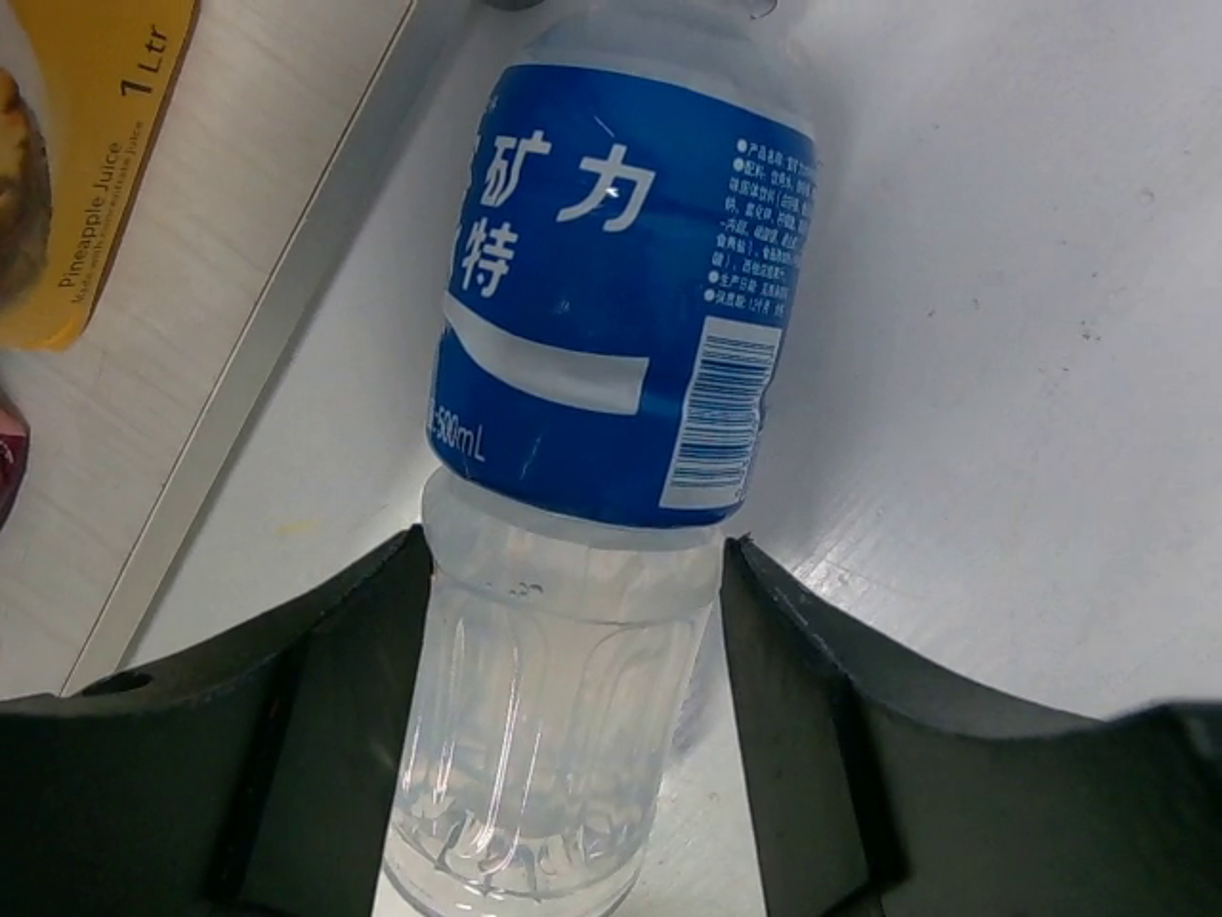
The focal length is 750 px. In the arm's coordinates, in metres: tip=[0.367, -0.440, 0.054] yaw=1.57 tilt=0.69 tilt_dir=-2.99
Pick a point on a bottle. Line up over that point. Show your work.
Bottle: pixel (631, 239)
Spot straight below the gripper: (578, 552)
Offset right in the picture ≈ 0.012 m
Offset up in the picture ≈ 0.058 m
Picture right, in the arm's axes = (cos(yaw), sin(yaw)) = (cos(1.57), sin(1.57)) = (0.001, 1.000)
Picture up, in the arm's axes = (-sin(yaw), cos(yaw)) = (-1.000, 0.001)
Move = offset right × picture right + offset up × picture up = 0.012 × (0.001, 1.000) + 0.058 × (-1.000, 0.001) = (-0.058, 0.012) m
New position = tip + move = (0.367, -0.440) + (-0.058, 0.012) = (0.309, -0.428) m
Distance to move = √((-0.058)² + 0.012²) = 0.059 m
Lined up to begin with (within 0.02 m)? 0.059 ≥ 0.02, so no
